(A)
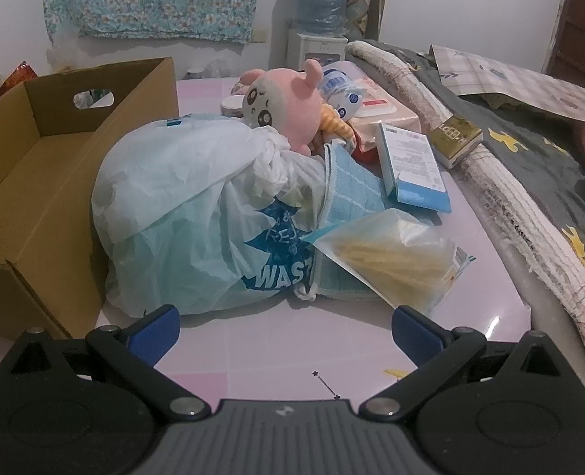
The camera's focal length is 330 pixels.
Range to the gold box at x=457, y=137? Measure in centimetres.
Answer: 37.1
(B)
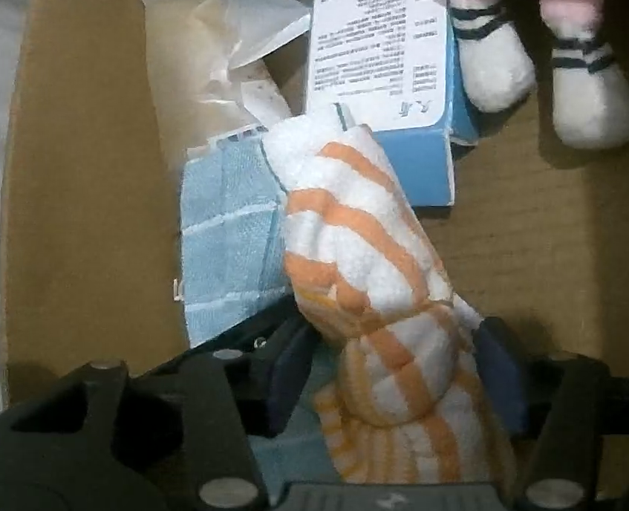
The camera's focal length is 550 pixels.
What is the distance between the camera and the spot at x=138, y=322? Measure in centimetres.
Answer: 24.4
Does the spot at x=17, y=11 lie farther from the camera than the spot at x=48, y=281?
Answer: Yes
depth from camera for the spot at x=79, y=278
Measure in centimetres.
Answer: 22.7
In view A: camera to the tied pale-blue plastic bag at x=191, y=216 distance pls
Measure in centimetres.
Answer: 19.1
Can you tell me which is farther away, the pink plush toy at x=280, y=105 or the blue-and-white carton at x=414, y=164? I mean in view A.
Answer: blue-and-white carton
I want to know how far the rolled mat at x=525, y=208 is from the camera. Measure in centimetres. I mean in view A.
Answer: 31.0
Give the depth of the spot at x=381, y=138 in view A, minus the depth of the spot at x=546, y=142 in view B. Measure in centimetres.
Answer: 19.7
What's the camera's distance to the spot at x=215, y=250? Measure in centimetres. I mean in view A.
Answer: 20.1
